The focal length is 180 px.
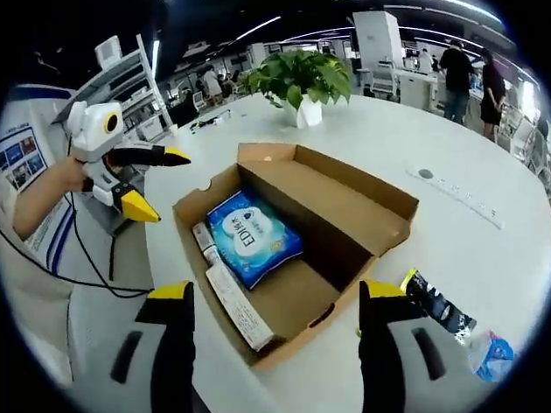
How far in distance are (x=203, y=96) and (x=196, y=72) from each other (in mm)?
1138

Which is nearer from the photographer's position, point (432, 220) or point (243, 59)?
point (432, 220)

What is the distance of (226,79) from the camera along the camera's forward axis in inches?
190.24

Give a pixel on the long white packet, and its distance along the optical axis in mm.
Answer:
(232, 298), 182 mm

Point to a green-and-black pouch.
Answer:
(433, 303)

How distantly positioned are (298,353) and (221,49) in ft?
23.390

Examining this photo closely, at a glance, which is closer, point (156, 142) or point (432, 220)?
point (432, 220)

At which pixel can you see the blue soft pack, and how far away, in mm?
[254,237], 279 mm

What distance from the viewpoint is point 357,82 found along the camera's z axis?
3.289 meters

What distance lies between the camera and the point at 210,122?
1.041 m

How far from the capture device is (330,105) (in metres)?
0.781

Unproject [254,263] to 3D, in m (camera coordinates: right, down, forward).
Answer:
(-0.030, 0.080, 0.248)

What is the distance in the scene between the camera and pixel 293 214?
25.7cm

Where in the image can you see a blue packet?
[494, 355]

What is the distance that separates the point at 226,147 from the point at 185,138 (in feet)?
1.707

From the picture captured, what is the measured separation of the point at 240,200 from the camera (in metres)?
0.354

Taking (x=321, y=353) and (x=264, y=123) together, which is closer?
(x=321, y=353)

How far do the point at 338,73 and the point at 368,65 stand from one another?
5074mm

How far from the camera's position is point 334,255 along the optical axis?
0.699 feet

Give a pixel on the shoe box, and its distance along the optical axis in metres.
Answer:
(297, 290), 0.234 metres

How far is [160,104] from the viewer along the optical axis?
1526 mm

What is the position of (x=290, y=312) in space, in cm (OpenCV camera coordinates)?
(2.0, 13.9, 21.2)
